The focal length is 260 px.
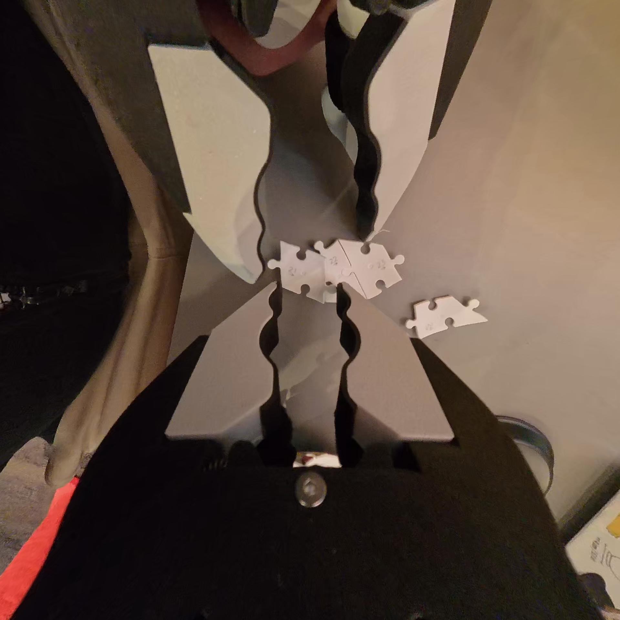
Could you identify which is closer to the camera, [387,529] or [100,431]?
[387,529]

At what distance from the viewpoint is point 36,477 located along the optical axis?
122.2cm

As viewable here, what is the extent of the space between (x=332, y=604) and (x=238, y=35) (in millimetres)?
140

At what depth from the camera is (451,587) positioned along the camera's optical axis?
0.039 meters

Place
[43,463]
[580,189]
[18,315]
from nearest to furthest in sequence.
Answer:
[18,315] < [580,189] < [43,463]

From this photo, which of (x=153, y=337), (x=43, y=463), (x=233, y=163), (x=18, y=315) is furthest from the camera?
(x=43, y=463)

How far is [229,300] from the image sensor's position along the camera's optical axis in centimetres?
16.9

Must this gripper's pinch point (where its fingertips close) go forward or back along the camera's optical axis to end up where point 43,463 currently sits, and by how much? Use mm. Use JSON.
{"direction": "forward", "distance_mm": 1039}

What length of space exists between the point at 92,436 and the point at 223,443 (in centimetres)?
24.8

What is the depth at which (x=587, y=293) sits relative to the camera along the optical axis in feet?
0.508

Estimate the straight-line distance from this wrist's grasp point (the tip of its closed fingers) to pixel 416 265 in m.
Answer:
0.064

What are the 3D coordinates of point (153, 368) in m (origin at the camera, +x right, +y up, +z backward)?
(-0.129, -0.049, -0.215)

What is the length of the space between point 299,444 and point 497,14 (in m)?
0.270

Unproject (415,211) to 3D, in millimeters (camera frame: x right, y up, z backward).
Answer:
(60, 56, -147)

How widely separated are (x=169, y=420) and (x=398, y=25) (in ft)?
0.387

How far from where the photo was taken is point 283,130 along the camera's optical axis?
0.139 metres

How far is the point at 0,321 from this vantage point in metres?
0.111

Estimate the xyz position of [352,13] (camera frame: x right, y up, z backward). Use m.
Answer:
(0.013, 0.088, -0.078)

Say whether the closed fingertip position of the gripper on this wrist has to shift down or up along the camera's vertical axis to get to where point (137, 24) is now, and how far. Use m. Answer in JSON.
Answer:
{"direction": "up", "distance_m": 0.041}

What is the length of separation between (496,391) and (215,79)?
21.8 centimetres

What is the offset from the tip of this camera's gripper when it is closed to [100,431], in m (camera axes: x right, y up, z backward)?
(-0.182, -0.120, -0.072)

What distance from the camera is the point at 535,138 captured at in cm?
13.4

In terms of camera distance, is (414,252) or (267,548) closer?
(267,548)

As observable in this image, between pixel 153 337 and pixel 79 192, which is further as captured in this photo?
pixel 153 337

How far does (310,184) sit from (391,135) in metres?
0.062

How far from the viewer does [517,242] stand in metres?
0.149

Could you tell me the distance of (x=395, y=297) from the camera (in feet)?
0.533
